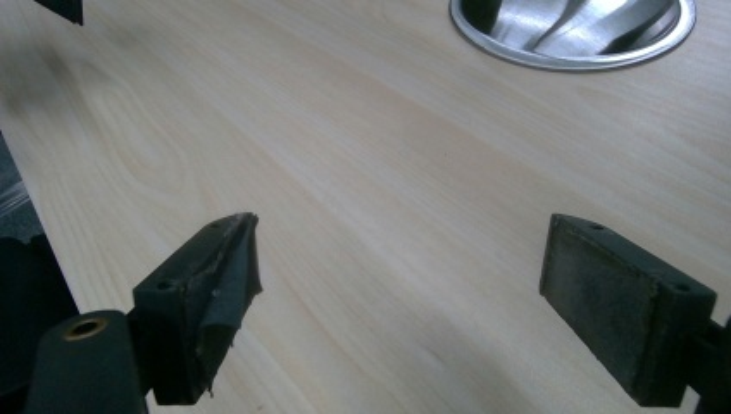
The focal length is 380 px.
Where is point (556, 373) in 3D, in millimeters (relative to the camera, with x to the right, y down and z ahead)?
(66, 58, 129)

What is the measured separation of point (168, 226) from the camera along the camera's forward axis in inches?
7.31

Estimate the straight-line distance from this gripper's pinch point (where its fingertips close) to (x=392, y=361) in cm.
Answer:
5.7

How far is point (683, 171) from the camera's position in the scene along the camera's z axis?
166 mm

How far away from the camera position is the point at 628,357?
2.81 inches

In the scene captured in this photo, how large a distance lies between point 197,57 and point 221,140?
0.307 ft

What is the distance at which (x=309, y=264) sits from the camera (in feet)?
0.54

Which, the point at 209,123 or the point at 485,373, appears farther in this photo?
the point at 209,123

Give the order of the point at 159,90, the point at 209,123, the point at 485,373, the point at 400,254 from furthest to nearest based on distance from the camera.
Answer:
the point at 159,90 > the point at 209,123 > the point at 400,254 > the point at 485,373

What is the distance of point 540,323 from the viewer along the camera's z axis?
13.9cm

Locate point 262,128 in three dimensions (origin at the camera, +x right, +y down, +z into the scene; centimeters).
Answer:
(-5.9, -4.5, 21.6)

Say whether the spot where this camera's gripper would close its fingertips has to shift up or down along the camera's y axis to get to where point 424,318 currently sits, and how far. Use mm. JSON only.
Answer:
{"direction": "down", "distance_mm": 37}

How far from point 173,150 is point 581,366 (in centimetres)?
22.2

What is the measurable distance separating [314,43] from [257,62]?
0.04m

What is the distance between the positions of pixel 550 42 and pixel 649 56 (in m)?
0.05

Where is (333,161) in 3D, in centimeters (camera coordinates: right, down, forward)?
(-1.6, -2.4, 19.5)

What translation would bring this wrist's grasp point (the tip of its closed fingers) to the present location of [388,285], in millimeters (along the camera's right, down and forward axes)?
(1, 26, 41)

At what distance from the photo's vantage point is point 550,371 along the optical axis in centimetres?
12.9

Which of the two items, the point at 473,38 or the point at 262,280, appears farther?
the point at 473,38

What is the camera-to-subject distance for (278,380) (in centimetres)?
13.9

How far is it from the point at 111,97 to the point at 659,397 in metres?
0.31

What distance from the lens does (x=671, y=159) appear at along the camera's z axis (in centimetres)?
17.1

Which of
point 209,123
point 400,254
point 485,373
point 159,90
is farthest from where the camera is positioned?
point 159,90

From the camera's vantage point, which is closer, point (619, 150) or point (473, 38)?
point (619, 150)

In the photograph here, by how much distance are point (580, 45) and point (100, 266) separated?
282 millimetres

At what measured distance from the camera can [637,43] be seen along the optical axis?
8.38 inches

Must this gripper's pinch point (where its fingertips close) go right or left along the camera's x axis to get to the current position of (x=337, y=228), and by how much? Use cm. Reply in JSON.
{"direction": "left", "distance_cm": 2.2}
